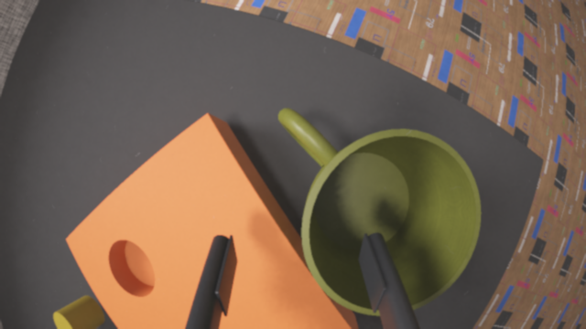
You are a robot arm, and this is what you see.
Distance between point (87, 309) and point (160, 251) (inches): 7
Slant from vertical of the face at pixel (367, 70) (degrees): 90
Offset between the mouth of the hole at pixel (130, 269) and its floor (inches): 1
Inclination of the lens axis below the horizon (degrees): 86
